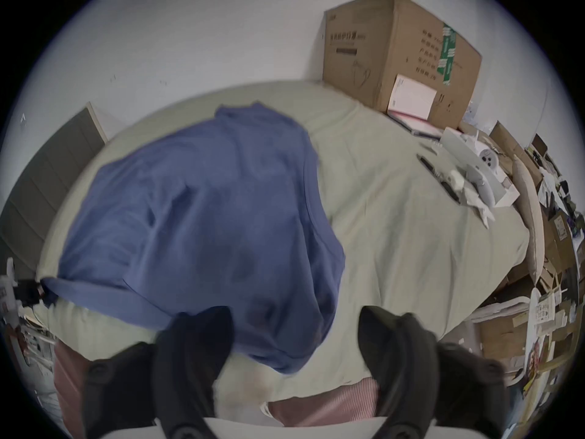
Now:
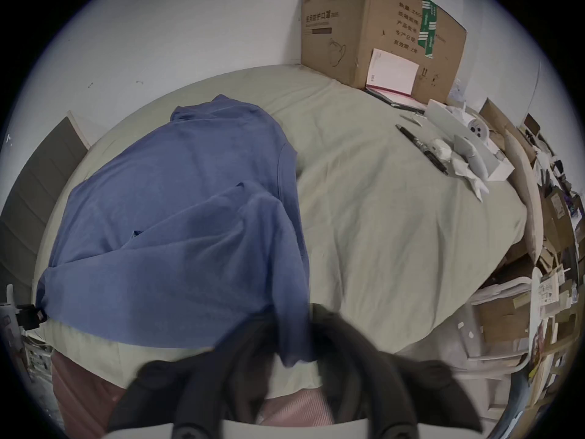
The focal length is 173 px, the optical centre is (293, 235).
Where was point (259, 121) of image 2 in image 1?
[296, 141]
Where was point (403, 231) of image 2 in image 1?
[424, 256]
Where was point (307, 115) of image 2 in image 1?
[339, 140]
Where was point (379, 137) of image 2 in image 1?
[403, 167]
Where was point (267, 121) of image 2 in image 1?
[304, 143]
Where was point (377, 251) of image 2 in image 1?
[404, 271]
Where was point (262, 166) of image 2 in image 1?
[307, 189]
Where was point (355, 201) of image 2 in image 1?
[387, 228]
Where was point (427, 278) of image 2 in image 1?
[441, 295]
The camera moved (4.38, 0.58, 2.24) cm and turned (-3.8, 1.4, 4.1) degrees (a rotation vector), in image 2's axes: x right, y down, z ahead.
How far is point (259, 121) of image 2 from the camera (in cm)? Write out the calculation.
Match in image 1: (296, 141)
Lens distortion: too large to triangulate
Depth by eye ≈ 24.5 cm
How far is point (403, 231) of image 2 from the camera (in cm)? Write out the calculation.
Match in image 1: (424, 256)
Lens distortion: too large to triangulate
Depth by eye ≈ 15.3 cm
